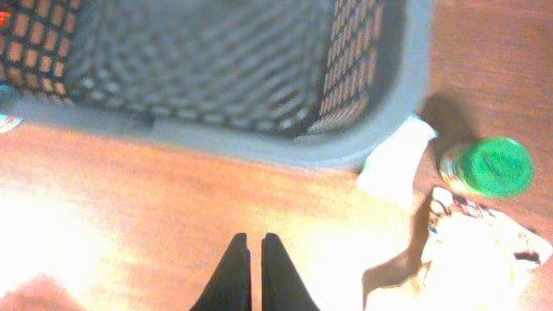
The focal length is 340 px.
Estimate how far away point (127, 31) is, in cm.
48.6
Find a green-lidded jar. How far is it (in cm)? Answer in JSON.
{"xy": [485, 167], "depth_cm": 37.4}
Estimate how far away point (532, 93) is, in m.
0.462
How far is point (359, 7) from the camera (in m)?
0.315
